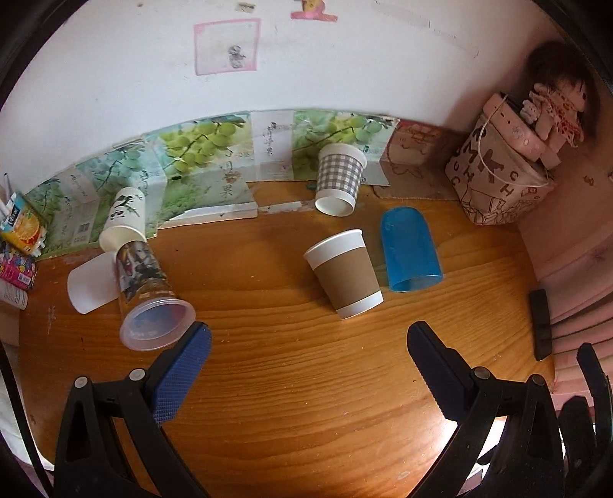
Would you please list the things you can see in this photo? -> There are several cups, a wooden table, a doll, a basket-like container with printed letters, leafy printed paper along the wall, pink fabric and the black gripper fingers.
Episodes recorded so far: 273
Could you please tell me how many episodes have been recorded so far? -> 273 episodes
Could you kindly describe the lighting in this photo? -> Fairly bright, with glare at lower right
The brown cup near 347,274 — depth? Answer in a sentence. -> It's 23.4 centimetres away.
How long would a straight line from the surface at 447,284 to the brown cup near 347,274 be? Tell me briefly. -> Looks like 18.3 centimetres.
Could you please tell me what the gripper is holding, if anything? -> The gripper is open and isn't holding anything.
Is the surface at 244,429 less than 30 centimetres away from where the picture was taken? Write 1 for yes and 0 for no. -> 1
